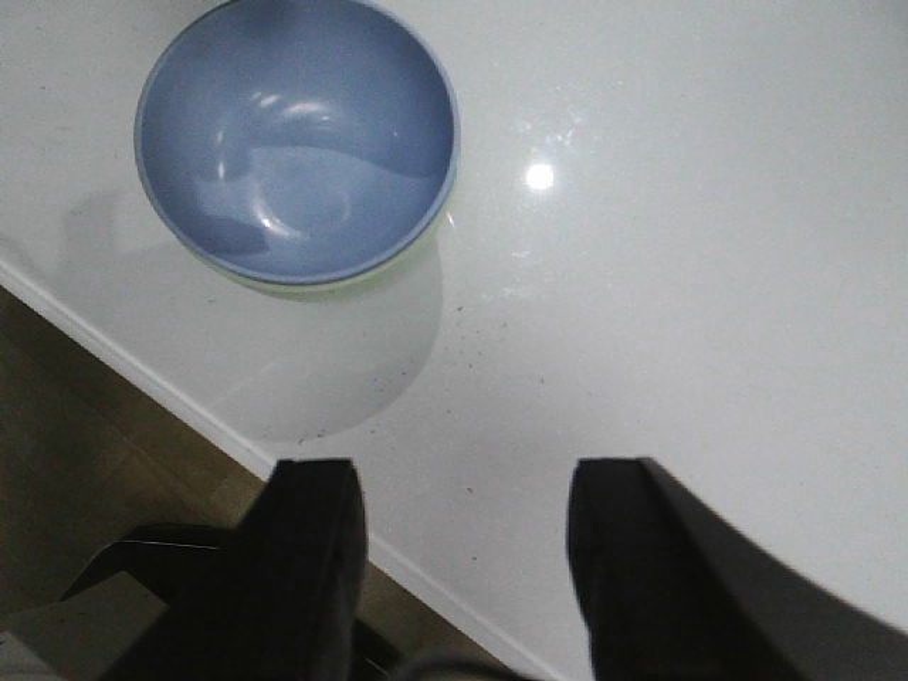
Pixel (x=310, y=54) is 5.1 cm above the table.
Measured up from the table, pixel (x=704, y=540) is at 23.5 cm.
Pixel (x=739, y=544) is 23.5 cm above the table.
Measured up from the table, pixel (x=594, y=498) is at 22.3 cm.
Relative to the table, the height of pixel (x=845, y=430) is 0.0 cm.
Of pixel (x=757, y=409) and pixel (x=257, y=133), pixel (x=757, y=409) is lower.
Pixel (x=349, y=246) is 1.8 cm above the table.
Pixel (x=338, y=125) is 2.2 cm above the table.
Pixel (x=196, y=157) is 4.5 cm above the table.
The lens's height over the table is 32.4 cm.
